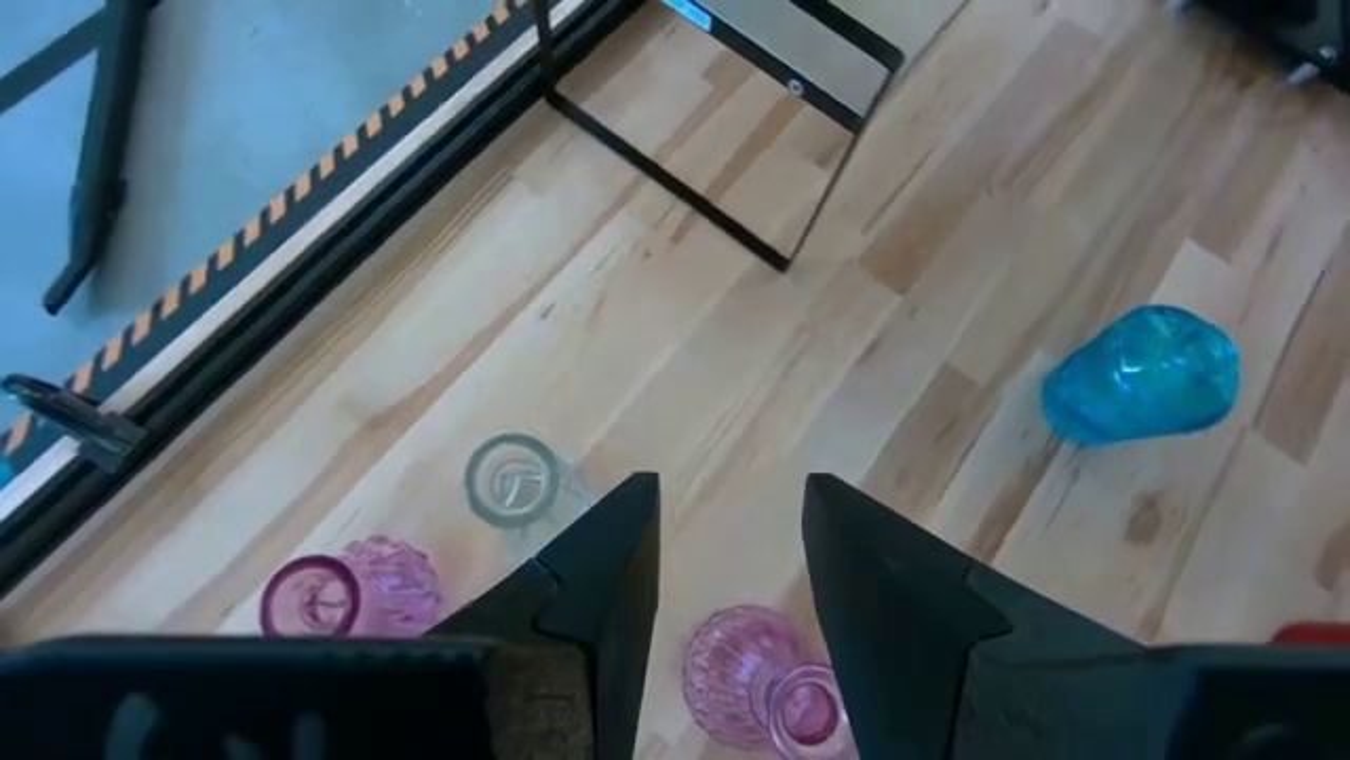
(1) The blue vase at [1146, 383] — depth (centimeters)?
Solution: 35.2
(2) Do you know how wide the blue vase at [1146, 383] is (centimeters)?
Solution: 6.9
